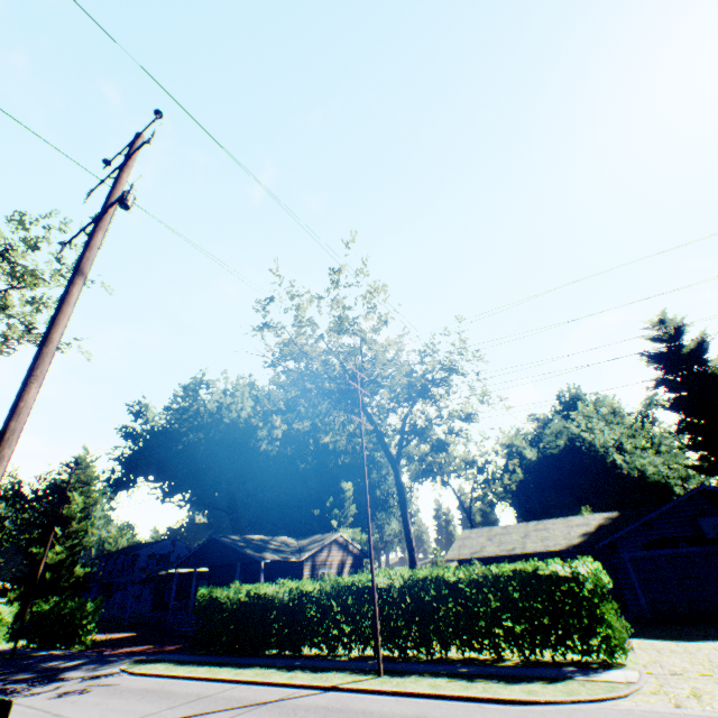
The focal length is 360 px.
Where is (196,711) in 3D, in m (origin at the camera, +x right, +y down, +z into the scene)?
(-4.65, 10.12, 10.30)

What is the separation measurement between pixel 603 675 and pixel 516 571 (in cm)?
332

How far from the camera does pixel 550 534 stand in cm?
2636

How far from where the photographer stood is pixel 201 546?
30656 mm

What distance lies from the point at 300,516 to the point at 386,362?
3825 centimetres

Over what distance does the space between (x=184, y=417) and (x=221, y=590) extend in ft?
141

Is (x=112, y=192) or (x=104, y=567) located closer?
(x=112, y=192)

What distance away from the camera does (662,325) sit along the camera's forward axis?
38.4 meters

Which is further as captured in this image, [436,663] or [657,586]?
[657,586]

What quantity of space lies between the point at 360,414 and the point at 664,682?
12.2 meters

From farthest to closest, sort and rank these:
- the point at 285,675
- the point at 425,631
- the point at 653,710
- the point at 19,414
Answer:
the point at 425,631, the point at 285,675, the point at 653,710, the point at 19,414

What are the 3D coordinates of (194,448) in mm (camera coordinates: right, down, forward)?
(-24665, 13385, 53875)

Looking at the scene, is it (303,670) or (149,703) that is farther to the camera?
(303,670)

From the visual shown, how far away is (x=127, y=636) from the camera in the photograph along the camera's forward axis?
28.7 m

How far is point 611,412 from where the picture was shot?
62.7 m

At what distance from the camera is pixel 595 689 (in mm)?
9211

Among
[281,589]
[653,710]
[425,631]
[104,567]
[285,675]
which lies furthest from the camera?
[104,567]

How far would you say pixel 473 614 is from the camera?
519 inches

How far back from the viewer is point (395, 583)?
14.9 meters

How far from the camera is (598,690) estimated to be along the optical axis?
9.12 m

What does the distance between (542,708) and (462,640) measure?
516 cm

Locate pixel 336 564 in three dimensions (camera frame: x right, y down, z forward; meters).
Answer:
(-2.20, 19.71, 34.38)

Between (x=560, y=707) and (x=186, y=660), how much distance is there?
54.8 ft
